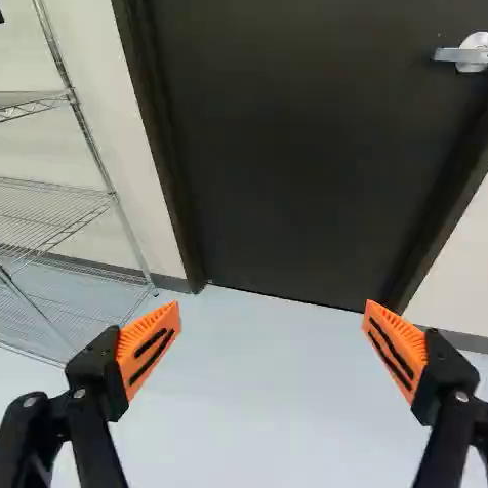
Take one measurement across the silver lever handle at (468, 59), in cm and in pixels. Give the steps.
Real span ≈ 7.9 cm
Endpoints: (461, 42), (474, 72)
Apparent span = sqrt((474 - 461)^2 + (72 - 42)^2) = 33 px
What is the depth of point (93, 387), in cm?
10.4
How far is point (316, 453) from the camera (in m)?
0.768
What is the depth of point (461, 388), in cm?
10.4
